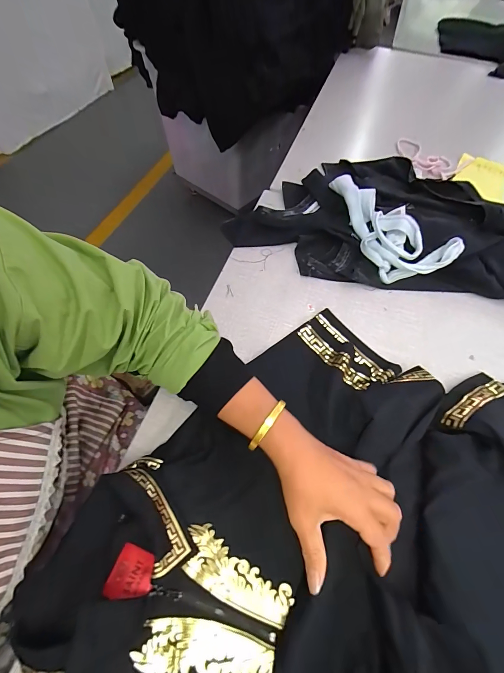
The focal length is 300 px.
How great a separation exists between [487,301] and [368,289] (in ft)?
0.726

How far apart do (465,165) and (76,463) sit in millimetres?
1132

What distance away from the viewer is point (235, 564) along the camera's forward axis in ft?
1.125

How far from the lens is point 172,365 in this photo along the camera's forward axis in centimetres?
33.6

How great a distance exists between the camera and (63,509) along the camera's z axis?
14.77 inches

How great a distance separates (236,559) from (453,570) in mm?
281

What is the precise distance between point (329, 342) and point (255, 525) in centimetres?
28.4

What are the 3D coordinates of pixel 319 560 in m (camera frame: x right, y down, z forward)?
(0.067, 0.222, 0.302)

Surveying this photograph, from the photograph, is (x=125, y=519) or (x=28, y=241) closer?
(x=28, y=241)

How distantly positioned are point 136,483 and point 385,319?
46.4 cm

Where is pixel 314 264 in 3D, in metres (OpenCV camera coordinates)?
(0.118, -0.137, 0.577)

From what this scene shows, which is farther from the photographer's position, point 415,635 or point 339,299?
point 339,299

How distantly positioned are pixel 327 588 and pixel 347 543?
0.049 m

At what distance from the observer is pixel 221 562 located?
342 millimetres

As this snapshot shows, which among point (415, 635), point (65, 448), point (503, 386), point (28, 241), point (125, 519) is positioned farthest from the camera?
point (503, 386)

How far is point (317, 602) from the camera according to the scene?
1.068 ft

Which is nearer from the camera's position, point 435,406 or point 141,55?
point 435,406

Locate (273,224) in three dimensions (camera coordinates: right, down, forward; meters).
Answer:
(0.045, -0.231, 0.625)

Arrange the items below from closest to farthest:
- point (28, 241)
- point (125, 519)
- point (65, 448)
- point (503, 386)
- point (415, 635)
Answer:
point (28, 241) → point (415, 635) → point (125, 519) → point (65, 448) → point (503, 386)

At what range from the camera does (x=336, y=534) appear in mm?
361

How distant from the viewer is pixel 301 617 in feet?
1.045

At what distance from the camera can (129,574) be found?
1.064ft

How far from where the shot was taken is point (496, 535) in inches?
15.27
